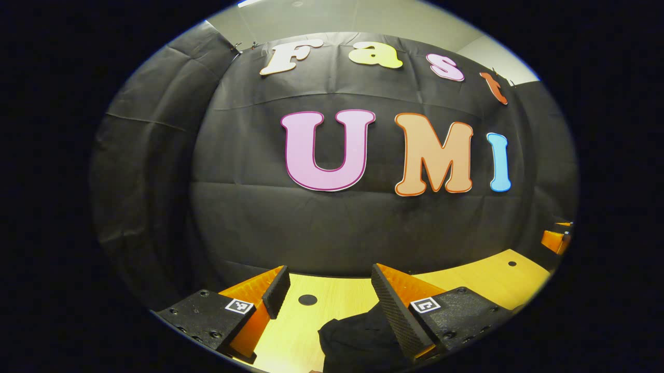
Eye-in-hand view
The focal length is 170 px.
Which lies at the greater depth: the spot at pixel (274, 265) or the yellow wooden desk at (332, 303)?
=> spot at pixel (274, 265)
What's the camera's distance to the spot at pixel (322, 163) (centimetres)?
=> 49.0
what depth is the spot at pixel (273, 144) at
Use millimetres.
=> 502
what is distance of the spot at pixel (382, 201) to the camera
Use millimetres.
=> 468
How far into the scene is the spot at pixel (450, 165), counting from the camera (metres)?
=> 0.442
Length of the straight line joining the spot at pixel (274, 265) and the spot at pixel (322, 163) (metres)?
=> 0.429
